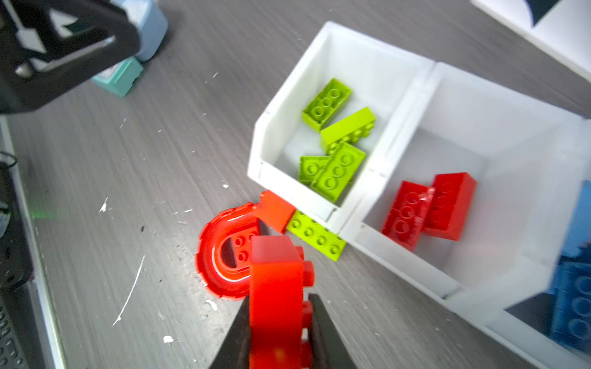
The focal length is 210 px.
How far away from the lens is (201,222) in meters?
0.269

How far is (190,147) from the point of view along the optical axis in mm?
302

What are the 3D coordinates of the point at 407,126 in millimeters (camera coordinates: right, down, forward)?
(111, -50, 185)

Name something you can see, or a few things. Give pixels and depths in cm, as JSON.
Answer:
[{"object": "lime green brick", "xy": [316, 236], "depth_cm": 22.8}, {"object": "small red brick", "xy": [276, 209], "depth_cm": 22.9}, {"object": "red lego", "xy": [275, 268], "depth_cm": 7.3}]

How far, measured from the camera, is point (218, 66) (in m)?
0.337

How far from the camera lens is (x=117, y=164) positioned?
31.0 centimetres

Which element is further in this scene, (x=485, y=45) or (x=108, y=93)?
(x=108, y=93)

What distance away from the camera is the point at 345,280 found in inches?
9.08

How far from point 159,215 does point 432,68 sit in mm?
350

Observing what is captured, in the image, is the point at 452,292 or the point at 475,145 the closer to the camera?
the point at 452,292

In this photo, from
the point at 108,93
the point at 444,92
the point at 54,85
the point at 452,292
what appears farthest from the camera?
the point at 108,93

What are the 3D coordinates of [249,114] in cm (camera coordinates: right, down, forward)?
(-4.9, -9.8, 30.4)

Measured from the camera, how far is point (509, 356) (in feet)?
0.647

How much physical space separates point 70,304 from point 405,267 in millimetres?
396

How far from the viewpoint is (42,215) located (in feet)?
0.991

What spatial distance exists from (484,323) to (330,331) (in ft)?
0.655

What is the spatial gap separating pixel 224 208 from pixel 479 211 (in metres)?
0.285

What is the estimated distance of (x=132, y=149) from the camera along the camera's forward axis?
0.313m
